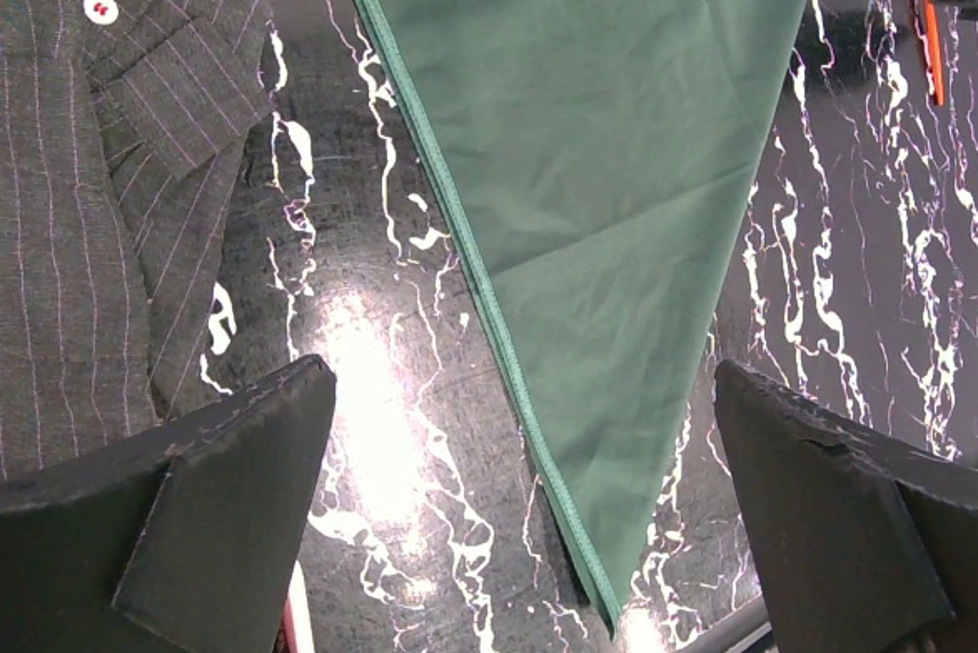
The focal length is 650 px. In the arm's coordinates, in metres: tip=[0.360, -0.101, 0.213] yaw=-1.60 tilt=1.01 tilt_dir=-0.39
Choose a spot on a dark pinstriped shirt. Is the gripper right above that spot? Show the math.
Dark pinstriped shirt: pixel (82, 166)
Where the gripper would land: (333, 340)
Error right in the picture: about -0.103 m
Error up in the picture: about 0.067 m
Picture right, in the arm's axes = (cos(yaw), sin(yaw)) = (cos(-1.60), sin(-1.60)) = (-0.029, -1.000)
Picture up, in the arm's axes = (-sin(yaw), cos(yaw)) = (1.000, -0.029)
Move = error right * picture right + error up * picture up = -0.103 * (-0.029, -1.000) + 0.067 * (1.000, -0.029) = (0.070, 0.101) m
Target = tip + move = (0.360, -0.101) + (0.070, 0.101) = (0.430, 0.000) m
Length of the move = sqrt(0.070^2 + 0.101^2) = 0.123 m
Lined up (within 0.02 m)? 0.123 >= 0.02, so no
